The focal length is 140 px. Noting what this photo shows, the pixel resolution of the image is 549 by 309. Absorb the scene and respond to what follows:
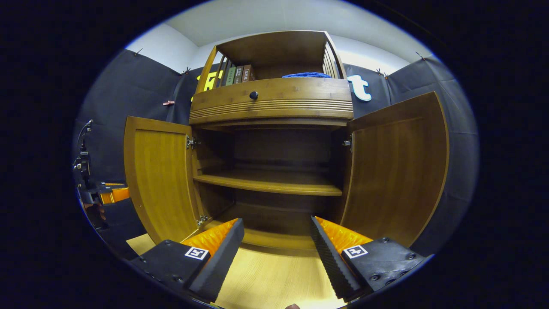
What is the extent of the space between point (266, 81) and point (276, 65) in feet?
1.874

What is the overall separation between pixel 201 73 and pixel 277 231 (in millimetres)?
885

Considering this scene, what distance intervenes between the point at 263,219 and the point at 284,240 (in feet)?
0.719

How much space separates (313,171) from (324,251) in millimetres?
647

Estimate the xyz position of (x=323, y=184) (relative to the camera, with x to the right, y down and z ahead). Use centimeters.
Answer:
(16.8, 10.7, 45.6)

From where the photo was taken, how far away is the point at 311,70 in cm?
71.0

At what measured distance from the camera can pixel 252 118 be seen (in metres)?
0.389

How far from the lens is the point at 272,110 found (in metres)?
0.368

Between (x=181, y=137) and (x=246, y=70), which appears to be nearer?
(x=181, y=137)

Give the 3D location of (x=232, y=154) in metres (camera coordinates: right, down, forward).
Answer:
(-0.243, -0.023, 0.746)

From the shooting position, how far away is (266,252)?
44.6 cm

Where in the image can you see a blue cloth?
[306, 75]

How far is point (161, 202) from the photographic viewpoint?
11.57 inches

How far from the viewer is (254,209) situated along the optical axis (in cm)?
78.5

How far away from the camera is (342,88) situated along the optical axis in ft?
1.074

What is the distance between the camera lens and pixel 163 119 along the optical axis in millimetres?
750

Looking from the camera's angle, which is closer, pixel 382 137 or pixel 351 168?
pixel 382 137
